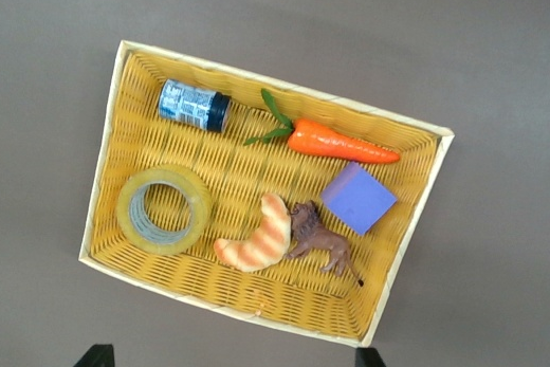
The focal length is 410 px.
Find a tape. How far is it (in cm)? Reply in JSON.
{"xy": [144, 235], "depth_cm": 52.0}
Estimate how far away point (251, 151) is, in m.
0.536
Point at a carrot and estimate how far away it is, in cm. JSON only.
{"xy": [309, 138], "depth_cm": 49.4}
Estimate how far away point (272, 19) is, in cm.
50.2
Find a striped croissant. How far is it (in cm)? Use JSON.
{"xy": [253, 254], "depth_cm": 53.2}
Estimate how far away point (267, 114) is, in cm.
52.4
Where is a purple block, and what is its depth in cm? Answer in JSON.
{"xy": [355, 198], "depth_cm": 47.9}
